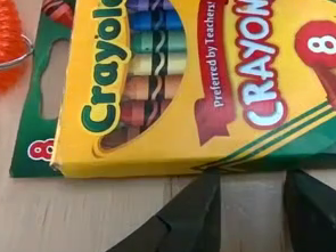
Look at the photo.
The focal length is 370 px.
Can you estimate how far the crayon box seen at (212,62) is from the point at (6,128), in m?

About 0.070 m.

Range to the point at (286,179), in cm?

About 10.0 cm.

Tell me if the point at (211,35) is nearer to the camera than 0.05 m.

Nope.

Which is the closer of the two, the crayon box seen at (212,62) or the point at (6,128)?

The crayon box seen at (212,62).

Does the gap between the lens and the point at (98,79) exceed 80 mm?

Yep.

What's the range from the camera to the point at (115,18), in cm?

About 11.7 cm.

